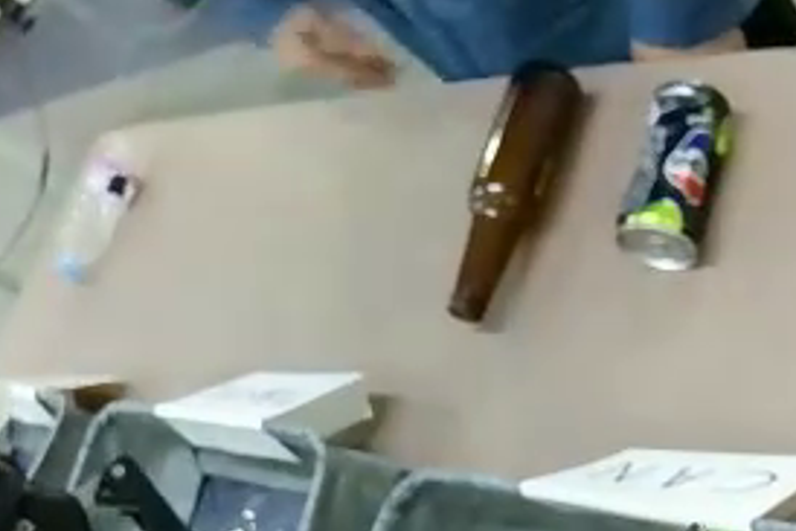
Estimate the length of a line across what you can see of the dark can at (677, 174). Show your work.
True span ~ 4.7 cm
Edges: (639, 164), (712, 185)
Apparent span = sqrt((712 - 639)**2 + (185 - 164)**2) = 76 px
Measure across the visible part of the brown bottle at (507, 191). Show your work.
True span ~ 5.1 cm
Edges: (474, 179), (542, 205)
Apparent span = sqrt((542 - 474)**2 + (205 - 179)**2) = 73 px
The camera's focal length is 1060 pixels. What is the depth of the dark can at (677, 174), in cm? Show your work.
Distance = focal length * true span / apparent span = 1060 * 4.7 / 76 = 65.6 cm
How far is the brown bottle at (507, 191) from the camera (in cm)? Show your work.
Distance = focal length * true span / apparent span = 1060 * 5.1 / 73 = 74.1 cm
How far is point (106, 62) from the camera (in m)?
4.05
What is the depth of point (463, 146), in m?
0.83
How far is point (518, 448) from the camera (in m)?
0.66
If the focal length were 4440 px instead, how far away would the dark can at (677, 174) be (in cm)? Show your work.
Distance = focal length * true span / apparent span = 4440 * 4.7 / 76 = 274.6 cm
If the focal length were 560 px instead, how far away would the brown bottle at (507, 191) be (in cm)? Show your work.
Distance = focal length * true span / apparent span = 560 * 5.1 / 73 = 39.1 cm
